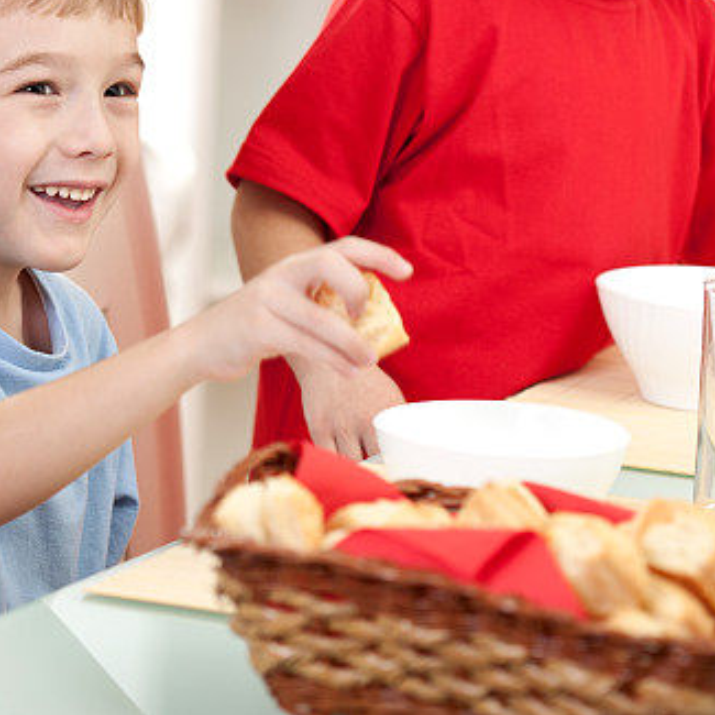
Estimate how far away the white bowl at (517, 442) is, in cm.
187.0
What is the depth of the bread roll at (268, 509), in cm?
153.5
